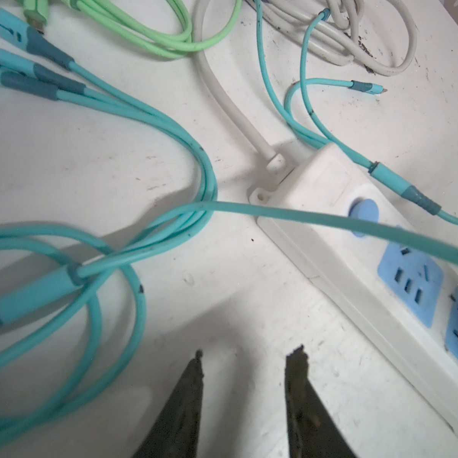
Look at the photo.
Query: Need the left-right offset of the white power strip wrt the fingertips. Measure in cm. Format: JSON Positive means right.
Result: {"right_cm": 4.3}
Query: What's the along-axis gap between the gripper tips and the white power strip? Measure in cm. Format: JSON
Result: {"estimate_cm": 3.1}
